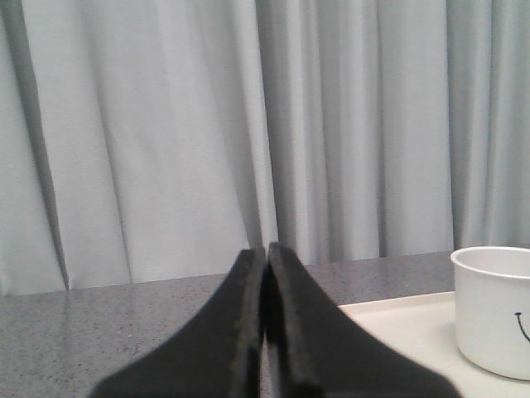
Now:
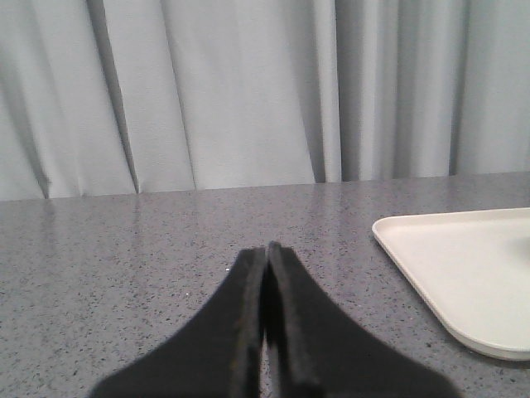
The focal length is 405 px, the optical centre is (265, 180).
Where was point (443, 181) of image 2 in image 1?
[374, 264]
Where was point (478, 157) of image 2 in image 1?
[403, 239]
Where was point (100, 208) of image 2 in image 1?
[24, 310]
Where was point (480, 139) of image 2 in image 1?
[404, 222]
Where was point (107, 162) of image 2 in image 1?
[34, 257]
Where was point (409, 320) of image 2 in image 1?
out of view
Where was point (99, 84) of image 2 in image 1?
[31, 177]
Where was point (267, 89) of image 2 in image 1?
[206, 179]
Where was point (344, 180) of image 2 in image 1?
hidden
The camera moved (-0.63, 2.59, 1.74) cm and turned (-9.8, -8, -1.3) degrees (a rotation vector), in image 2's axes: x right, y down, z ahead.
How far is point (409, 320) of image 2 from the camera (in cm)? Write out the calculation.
Match in image 1: out of view, so can't triangulate
Estimated depth ≈ 28.8 cm
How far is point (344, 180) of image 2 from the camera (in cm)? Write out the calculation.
Match in image 1: hidden, so can't triangulate
Estimated depth ≈ 67.2 cm
